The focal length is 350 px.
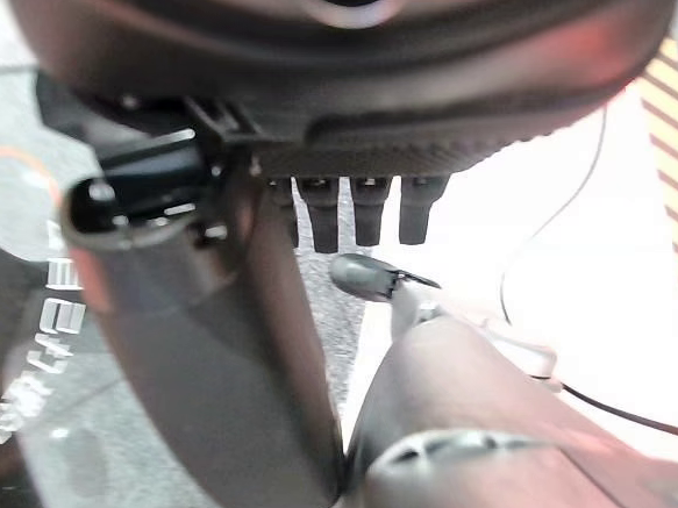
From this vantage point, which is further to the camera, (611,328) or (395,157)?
(611,328)

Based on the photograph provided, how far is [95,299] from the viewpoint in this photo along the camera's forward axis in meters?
0.063

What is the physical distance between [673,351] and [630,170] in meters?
0.317

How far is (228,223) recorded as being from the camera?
0.186 feet

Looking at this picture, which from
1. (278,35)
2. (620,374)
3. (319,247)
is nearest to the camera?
(278,35)

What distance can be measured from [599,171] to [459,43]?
73.3 cm

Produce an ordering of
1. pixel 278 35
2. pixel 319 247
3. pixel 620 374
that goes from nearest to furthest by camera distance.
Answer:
pixel 278 35 < pixel 319 247 < pixel 620 374

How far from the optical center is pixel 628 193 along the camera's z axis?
628mm

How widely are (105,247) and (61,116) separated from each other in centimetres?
2.1

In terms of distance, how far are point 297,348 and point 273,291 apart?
0.067ft

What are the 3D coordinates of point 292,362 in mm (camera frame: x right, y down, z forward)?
(-11, 25, 79)

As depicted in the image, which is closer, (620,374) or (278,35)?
(278,35)

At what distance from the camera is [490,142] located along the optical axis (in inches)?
2.63

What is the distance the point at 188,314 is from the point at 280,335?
0.020m

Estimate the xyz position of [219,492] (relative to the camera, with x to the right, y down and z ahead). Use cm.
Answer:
(-3.1, 6.1, 8.6)

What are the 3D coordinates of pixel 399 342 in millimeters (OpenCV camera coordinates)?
(26, 38, 148)

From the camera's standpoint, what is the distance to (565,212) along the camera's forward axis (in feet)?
2.046

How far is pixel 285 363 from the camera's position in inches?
3.03

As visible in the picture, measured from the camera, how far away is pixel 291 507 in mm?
100

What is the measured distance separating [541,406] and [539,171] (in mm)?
657

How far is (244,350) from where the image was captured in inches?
2.72

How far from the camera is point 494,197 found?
62.4cm
